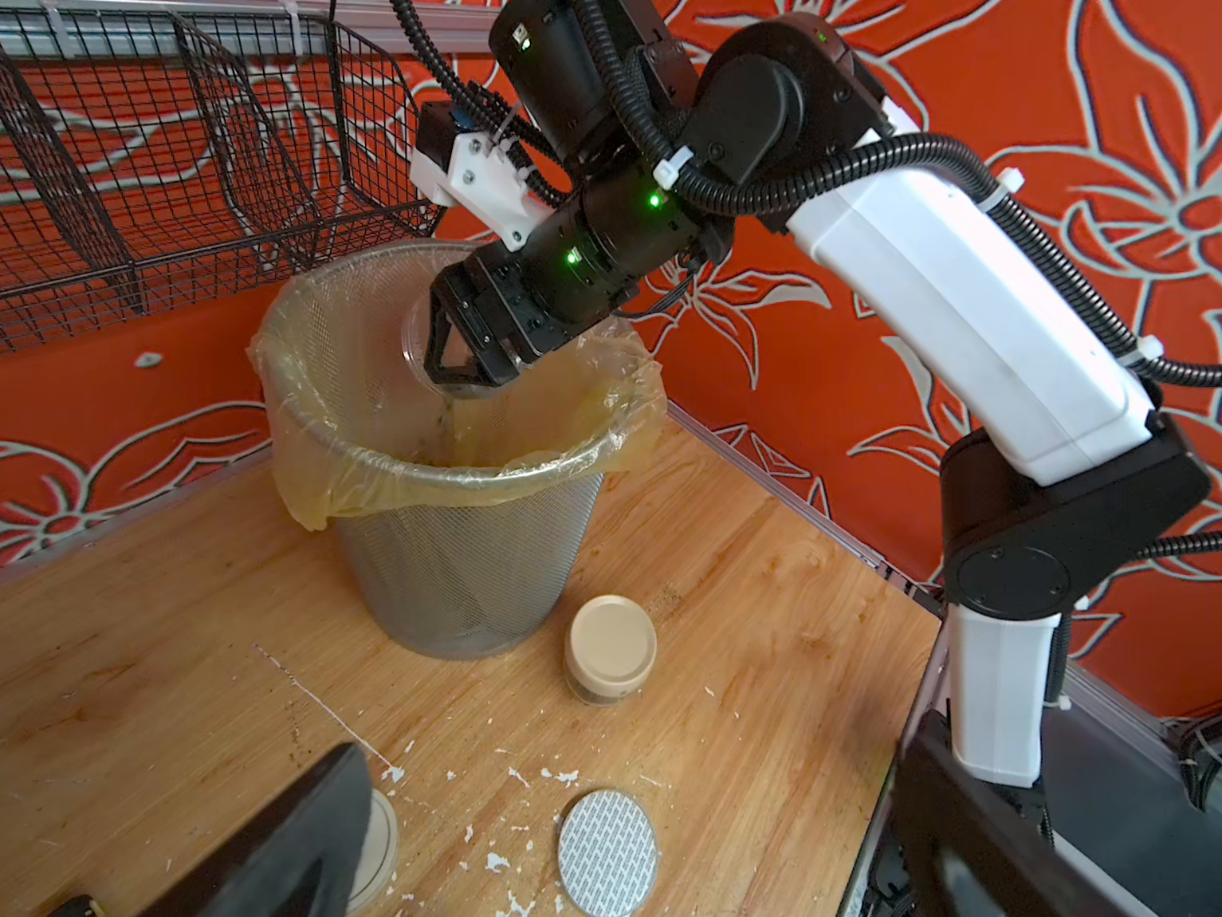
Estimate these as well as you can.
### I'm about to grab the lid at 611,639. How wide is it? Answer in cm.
About 8.0 cm.

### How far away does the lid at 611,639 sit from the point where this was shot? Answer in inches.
About 19.0 in.

